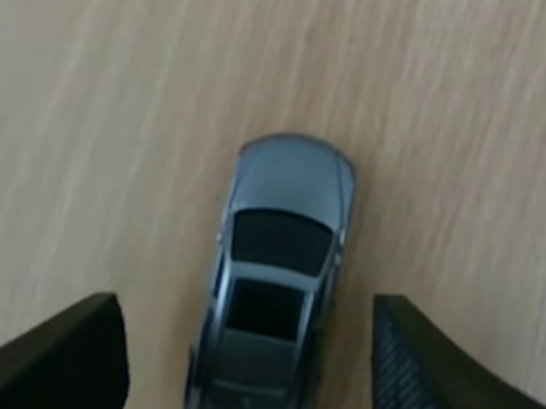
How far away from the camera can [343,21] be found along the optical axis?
0.142 metres

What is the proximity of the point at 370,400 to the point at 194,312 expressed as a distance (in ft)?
0.145

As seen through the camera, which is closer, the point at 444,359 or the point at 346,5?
the point at 444,359

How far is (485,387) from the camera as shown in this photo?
85 millimetres

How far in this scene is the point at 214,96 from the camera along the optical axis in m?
0.145

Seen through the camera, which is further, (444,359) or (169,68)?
(169,68)

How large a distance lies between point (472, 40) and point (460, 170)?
0.103 ft

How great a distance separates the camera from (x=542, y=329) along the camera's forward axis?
13.4 centimetres

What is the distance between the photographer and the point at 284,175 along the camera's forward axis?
12.8cm

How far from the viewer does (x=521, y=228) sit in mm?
136

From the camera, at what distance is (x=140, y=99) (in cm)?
14.7

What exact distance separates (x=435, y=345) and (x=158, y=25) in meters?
0.098

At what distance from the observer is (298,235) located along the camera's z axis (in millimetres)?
124

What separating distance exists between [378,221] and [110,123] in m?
0.067

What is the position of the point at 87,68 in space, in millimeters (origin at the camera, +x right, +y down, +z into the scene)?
(-45, -33, 149)

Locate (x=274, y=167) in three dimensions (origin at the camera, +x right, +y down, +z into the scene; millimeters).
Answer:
(1, -8, 129)

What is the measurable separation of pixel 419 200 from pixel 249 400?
0.057 meters

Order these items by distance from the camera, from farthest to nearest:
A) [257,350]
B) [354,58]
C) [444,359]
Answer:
[354,58]
[257,350]
[444,359]

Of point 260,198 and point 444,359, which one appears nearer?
point 444,359

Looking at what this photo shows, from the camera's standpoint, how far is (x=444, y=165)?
0.138 metres

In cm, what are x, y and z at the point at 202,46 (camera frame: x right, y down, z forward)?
(-1.7, -3.8, 14.6)

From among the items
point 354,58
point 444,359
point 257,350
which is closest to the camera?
point 444,359
